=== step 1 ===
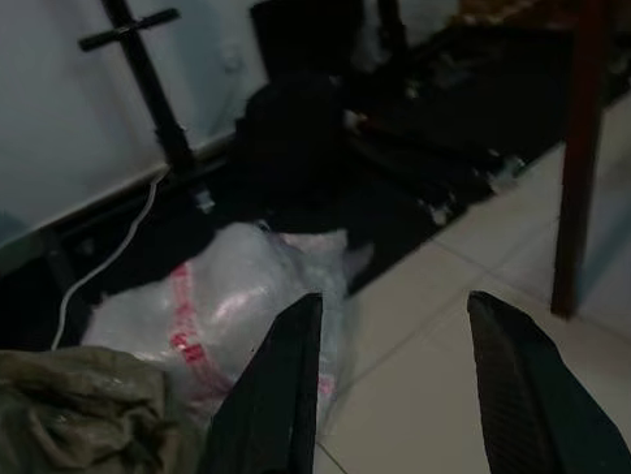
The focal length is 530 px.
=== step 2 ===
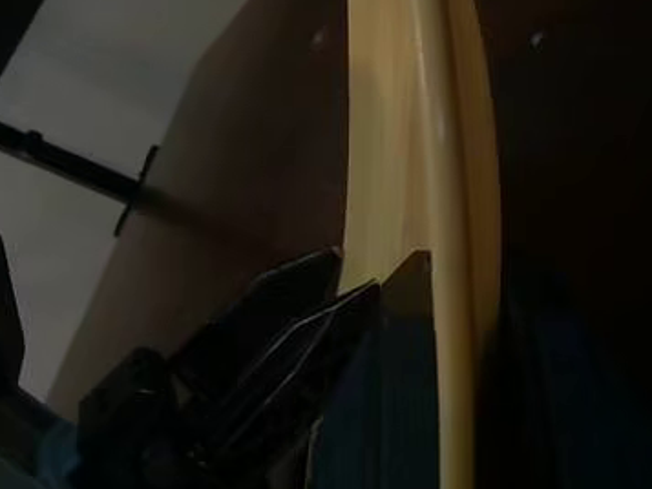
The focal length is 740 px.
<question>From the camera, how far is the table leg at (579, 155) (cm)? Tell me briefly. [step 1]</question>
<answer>Around 76.7 centimeters.</answer>
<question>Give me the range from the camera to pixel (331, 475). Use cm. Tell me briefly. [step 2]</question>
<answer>Looks like 7.2 centimeters.</answer>
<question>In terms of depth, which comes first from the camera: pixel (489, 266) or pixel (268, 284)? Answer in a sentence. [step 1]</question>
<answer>Pixel (268, 284) is in front.</answer>
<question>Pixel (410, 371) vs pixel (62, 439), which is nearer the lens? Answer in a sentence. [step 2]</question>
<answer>I'd say pixel (410, 371).</answer>
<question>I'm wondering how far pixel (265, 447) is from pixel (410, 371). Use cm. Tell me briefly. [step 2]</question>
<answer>Roughly 14.3 centimeters.</answer>
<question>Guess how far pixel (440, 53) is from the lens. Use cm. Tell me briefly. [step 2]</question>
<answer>About 7.3 centimeters.</answer>
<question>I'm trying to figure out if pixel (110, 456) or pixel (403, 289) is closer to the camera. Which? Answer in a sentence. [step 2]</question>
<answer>Pretty sure it's pixel (403, 289).</answer>
